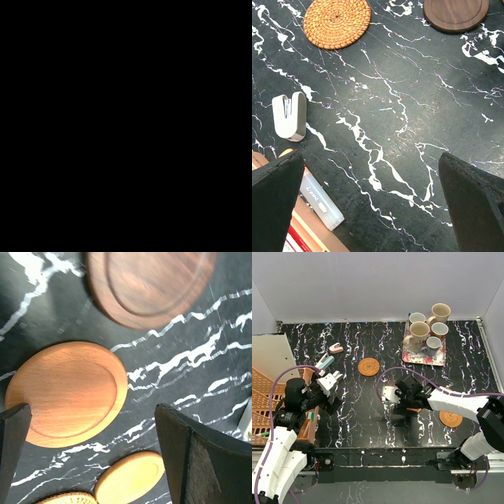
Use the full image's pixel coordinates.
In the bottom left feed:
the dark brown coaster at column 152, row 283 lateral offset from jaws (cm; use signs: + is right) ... +4
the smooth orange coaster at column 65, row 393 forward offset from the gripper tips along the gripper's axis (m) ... 0.01
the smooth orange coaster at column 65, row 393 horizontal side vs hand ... left
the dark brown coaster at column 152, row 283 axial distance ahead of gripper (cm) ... 5
